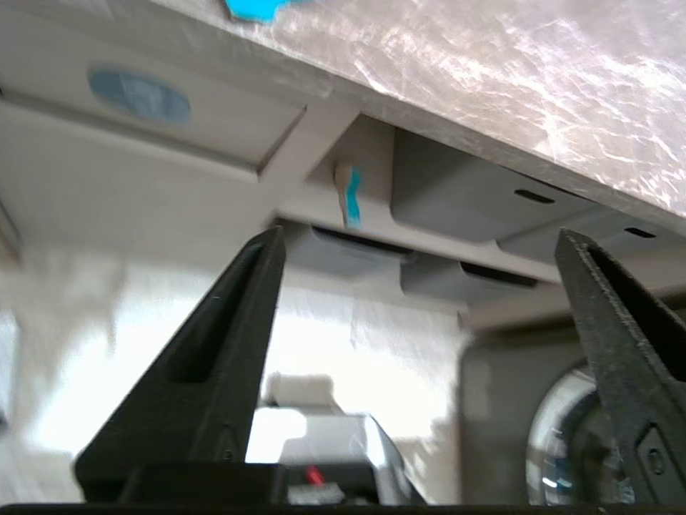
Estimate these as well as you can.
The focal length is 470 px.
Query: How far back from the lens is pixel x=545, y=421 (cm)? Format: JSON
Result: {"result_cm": 106.1}
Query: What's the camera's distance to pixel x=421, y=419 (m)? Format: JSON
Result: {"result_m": 1.316}
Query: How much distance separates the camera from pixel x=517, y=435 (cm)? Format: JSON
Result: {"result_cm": 114.6}
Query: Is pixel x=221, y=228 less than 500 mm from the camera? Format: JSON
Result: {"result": false}
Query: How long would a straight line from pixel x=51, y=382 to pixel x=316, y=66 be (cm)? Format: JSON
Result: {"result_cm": 94.2}
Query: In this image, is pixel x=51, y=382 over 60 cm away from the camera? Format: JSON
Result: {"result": true}
